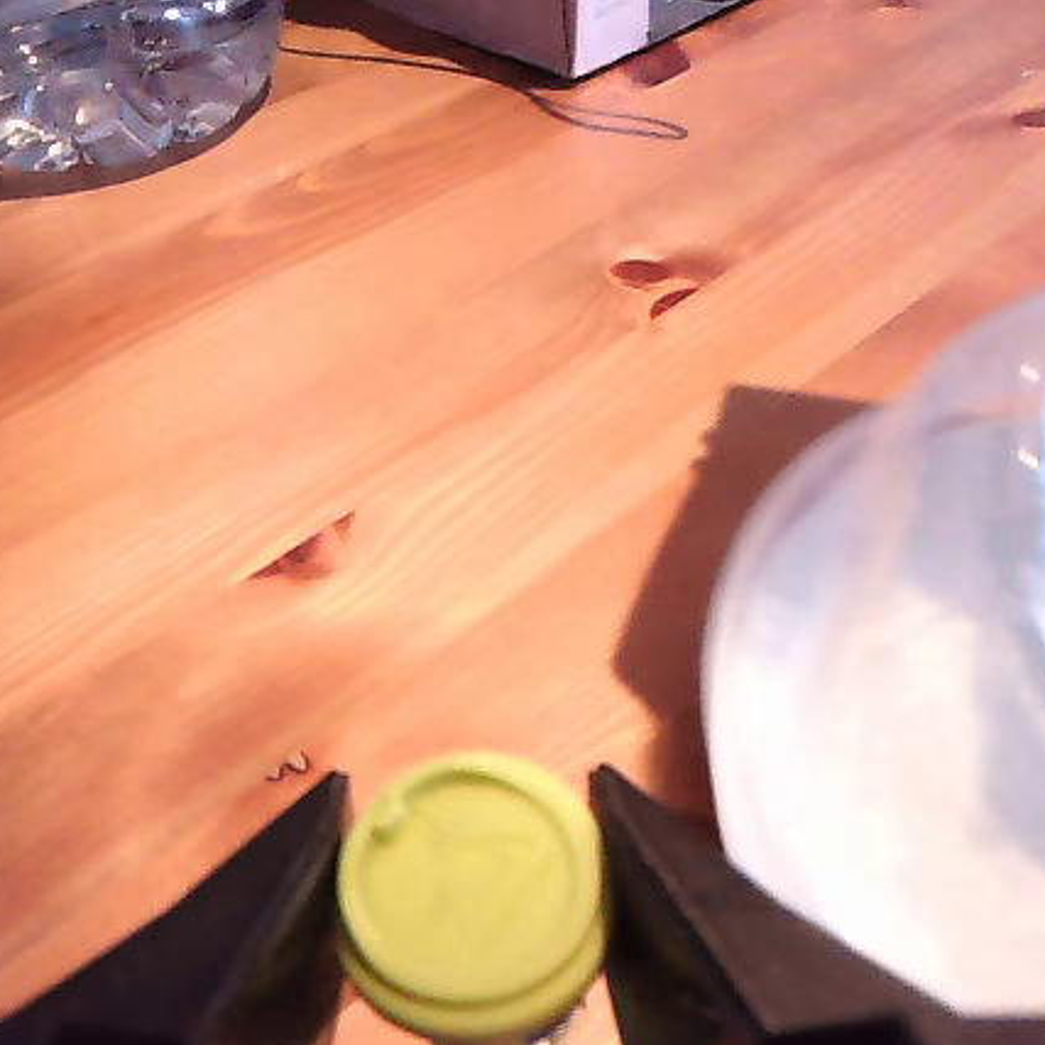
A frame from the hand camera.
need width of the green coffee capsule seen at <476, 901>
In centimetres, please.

2.8

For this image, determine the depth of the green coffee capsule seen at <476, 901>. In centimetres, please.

10.8

